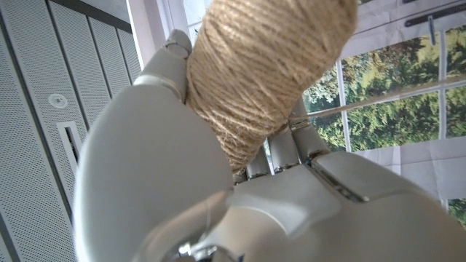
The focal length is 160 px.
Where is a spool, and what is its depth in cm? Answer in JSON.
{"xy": [263, 73], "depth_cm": 6.8}
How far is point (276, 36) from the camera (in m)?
0.061
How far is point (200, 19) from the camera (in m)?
0.511
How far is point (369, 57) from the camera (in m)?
0.401
